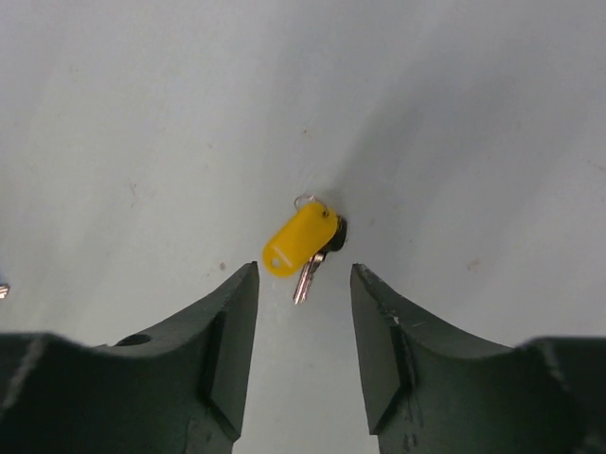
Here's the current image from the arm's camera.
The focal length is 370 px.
Is the silver key at pixel column 316, row 260 situated farther than 2 cm from the tips of the gripper's fingers, straight-line? Format: JSON
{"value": true}
Measured from the camera's view, what's the offset of the silver key at pixel column 316, row 260 from the yellow-orange key at pixel column 310, row 229 in left/right, up/down and forward/back? In cm, please. Positive means right and up and forward. Format: JSON
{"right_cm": 0.3, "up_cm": -1.6, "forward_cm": 1.0}
